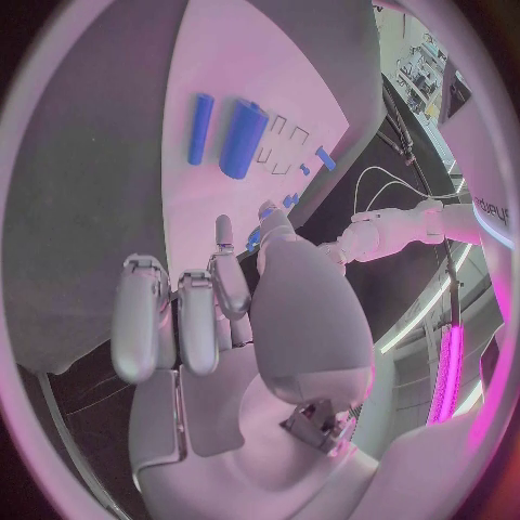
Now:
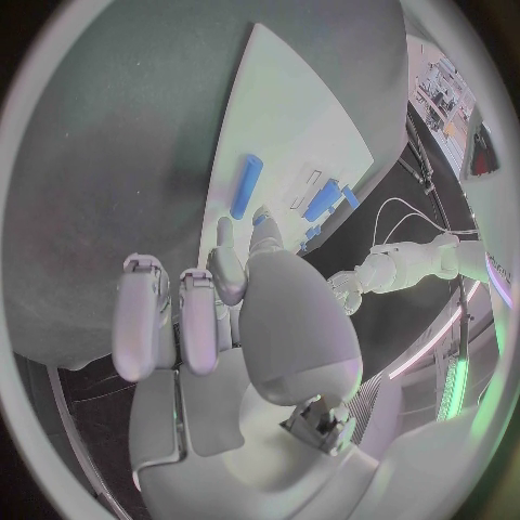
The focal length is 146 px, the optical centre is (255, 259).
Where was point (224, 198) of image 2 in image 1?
[180, 145]
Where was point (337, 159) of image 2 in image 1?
[304, 110]
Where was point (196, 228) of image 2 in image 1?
[156, 182]
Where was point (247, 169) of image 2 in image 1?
[198, 106]
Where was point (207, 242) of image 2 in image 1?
[169, 199]
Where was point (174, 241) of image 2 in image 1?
[135, 198]
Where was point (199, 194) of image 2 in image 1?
[154, 142]
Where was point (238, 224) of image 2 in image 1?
[201, 178]
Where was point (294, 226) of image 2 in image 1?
[266, 188]
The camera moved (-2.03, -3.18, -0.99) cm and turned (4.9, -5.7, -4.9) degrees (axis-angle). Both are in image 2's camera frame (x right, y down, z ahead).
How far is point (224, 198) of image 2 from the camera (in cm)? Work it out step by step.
In image 1: (180, 145)
Lens distortion: too large to triangulate
Depth: about 12.7 cm
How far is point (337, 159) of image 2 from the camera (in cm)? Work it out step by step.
In image 1: (304, 110)
Lens distortion: too large to triangulate
Depth: about 17.5 cm
